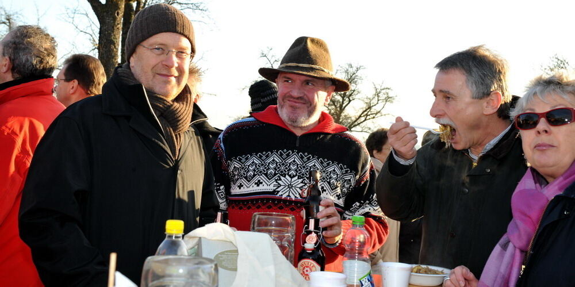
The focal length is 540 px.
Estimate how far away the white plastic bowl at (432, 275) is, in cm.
254.9
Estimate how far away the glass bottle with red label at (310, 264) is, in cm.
270.5
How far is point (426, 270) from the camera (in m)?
2.68
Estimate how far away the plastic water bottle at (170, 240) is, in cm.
189.7
